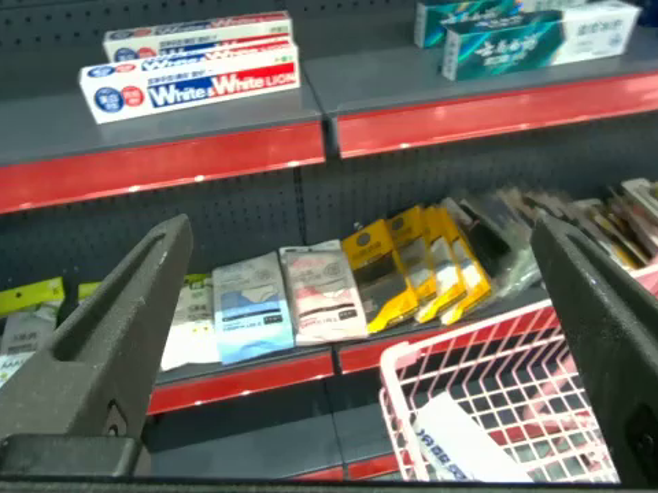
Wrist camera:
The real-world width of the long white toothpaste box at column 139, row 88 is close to 49mm.
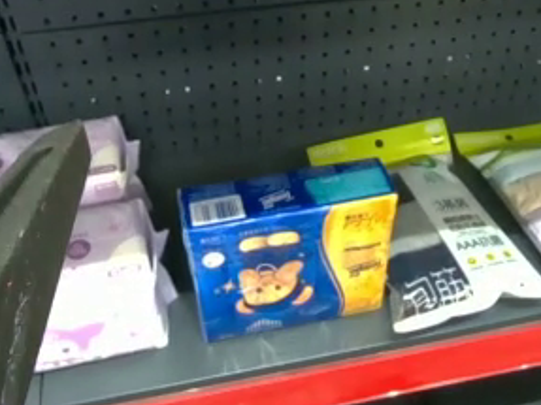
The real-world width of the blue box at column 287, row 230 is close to 160mm.
